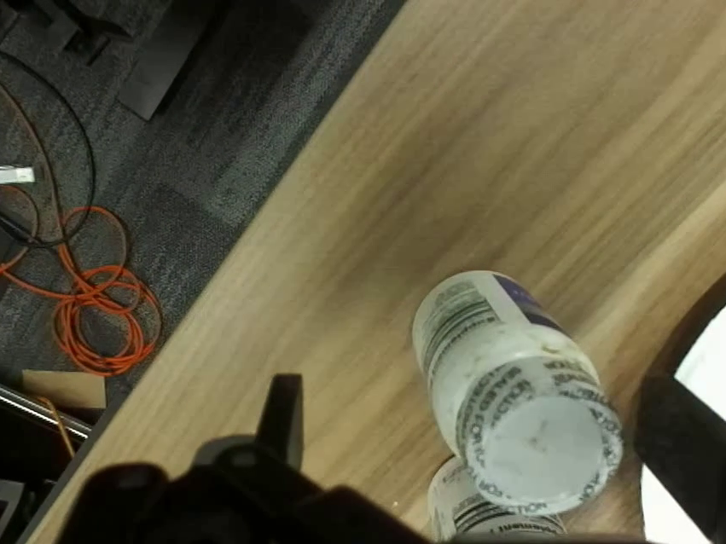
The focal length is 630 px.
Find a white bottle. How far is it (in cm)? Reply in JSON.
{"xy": [527, 423], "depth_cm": 15.1}
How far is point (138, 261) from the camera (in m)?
1.312
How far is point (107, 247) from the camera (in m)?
1.297
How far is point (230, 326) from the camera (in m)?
0.229
